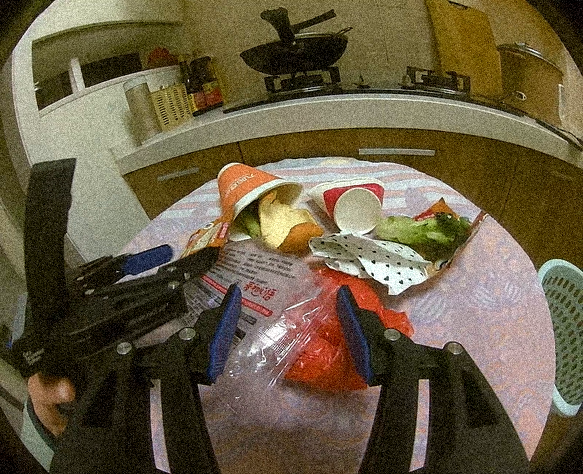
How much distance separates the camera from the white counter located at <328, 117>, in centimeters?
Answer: 32.6 cm from the camera.
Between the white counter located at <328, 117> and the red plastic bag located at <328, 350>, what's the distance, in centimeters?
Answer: About 34.0 cm apart.
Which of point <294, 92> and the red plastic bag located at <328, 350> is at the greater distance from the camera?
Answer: That would be point <294, 92>.
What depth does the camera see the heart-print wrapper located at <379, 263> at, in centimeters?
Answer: I'd say 14.1 cm.
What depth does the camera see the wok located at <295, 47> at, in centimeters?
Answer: Maybe 37.8 cm.
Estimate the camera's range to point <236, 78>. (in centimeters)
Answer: About 77.1 cm from the camera.
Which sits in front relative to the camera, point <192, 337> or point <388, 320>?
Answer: Looks like point <192, 337>.
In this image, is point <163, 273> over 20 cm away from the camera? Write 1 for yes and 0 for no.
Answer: 0
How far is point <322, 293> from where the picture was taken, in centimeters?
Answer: Point <322, 293> sits about 12.6 cm away.
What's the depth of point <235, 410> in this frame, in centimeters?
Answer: Estimated at 12.1 cm.
